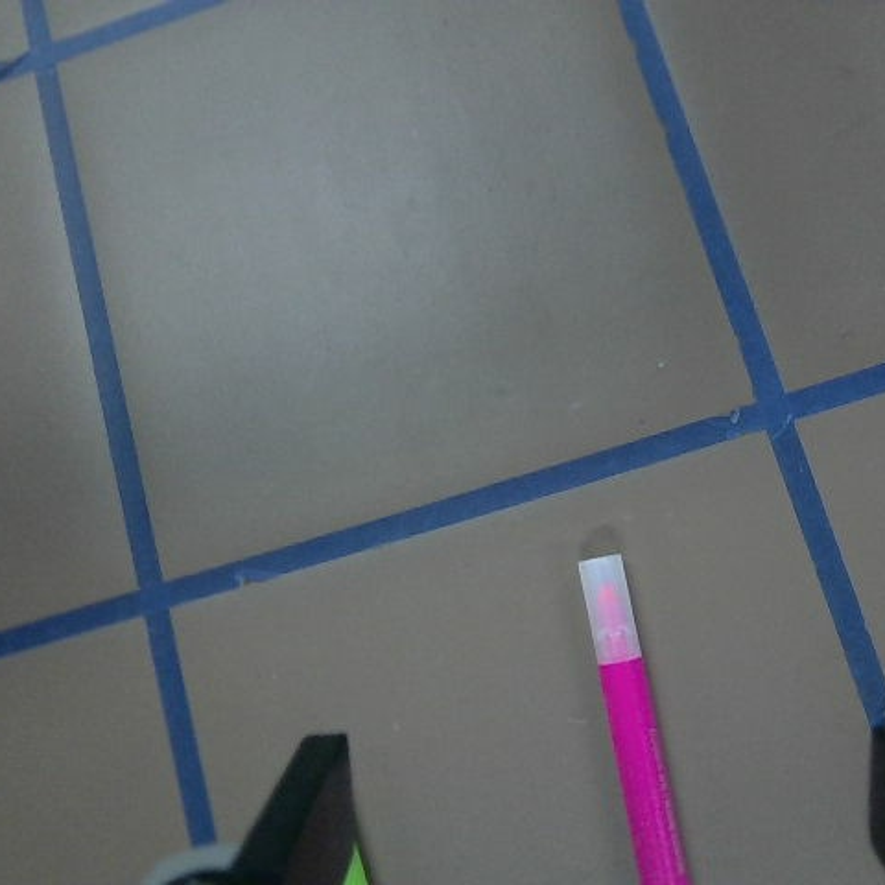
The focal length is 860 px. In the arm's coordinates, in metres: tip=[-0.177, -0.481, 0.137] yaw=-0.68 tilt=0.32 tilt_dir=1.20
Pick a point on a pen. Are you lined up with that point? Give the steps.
Pen: pixel (659, 852)
Going straight down, the gripper lands at: (621, 690)
Offset right in the image ≈ 0.011 m
Offset up in the image ≈ -0.052 m
Image right, in the arm's axes = (cos(yaw), sin(yaw)) = (cos(-0.68), sin(-0.68)) = (0.778, -0.629)
Image up, in the arm's axes = (-sin(yaw), cos(yaw)) = (0.629, 0.778)
Move = offset right × image right + offset up × image up = 0.011 × (0.778, -0.629) + (-0.052) × (0.629, 0.778) = (-0.024, -0.047) m
New position = tip + move = (-0.177, -0.481) + (-0.024, -0.047) = (-0.201, -0.528) m
Distance to move = √((-0.024)² + (-0.047)²) = 0.053 m
Lined up (within 0.02 m)? 0.053 ≥ 0.02, so no
